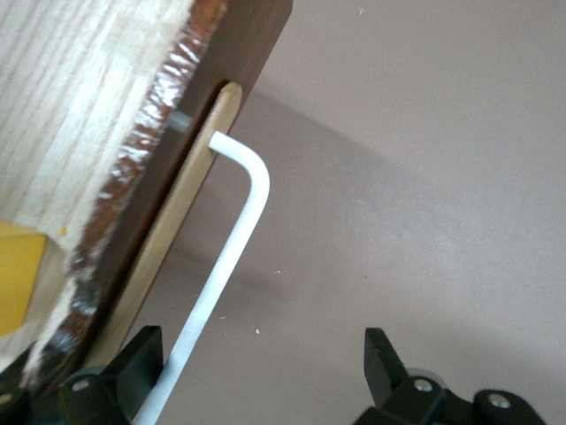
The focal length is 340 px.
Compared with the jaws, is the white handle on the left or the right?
Left.
